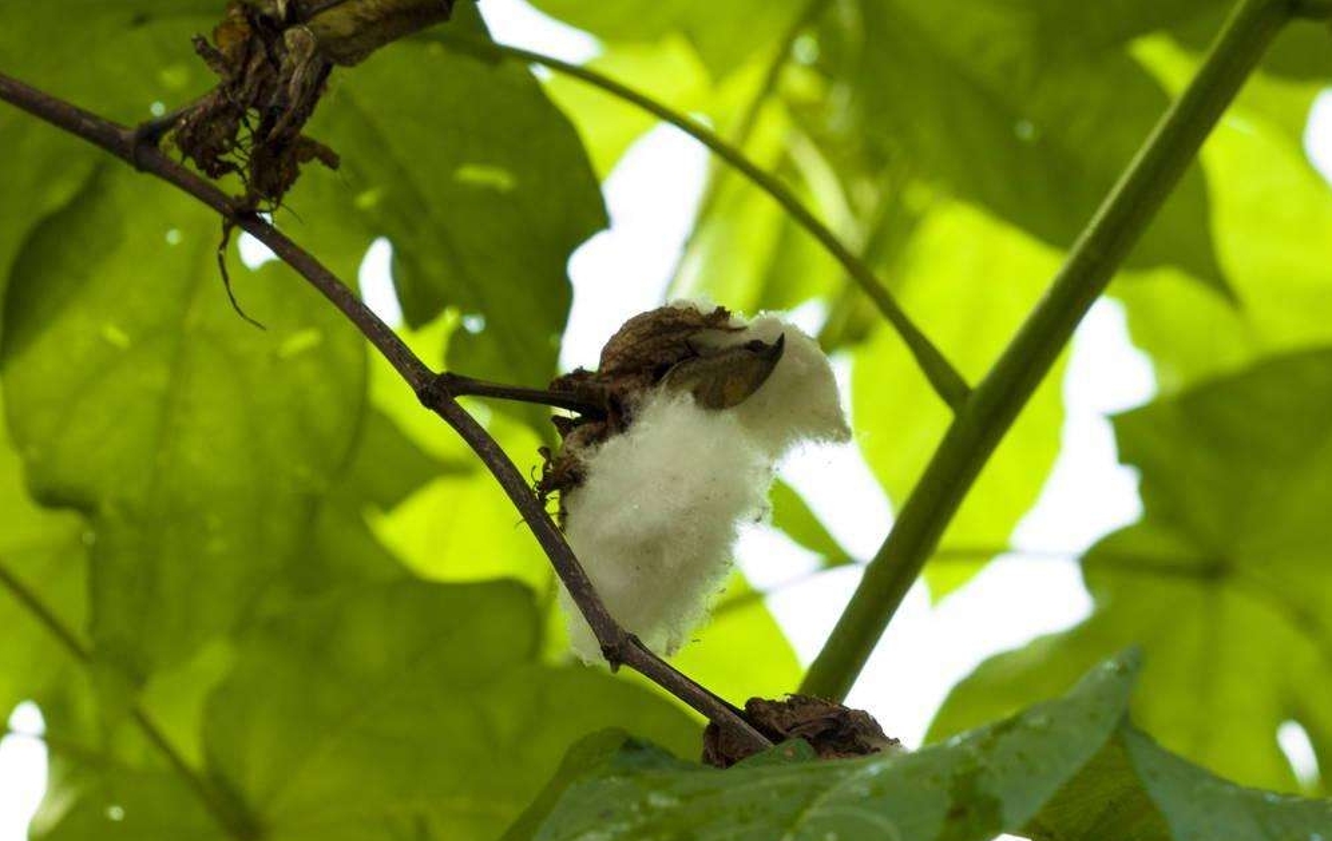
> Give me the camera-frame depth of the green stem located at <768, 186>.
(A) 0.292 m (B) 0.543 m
B
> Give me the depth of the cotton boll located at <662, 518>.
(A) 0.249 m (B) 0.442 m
B
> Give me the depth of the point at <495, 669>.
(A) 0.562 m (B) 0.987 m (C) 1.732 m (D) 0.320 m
A
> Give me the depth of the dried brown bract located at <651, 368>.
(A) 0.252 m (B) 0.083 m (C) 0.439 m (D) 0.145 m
C
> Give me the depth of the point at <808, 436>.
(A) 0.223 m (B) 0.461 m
B
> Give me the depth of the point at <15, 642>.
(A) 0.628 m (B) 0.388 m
A
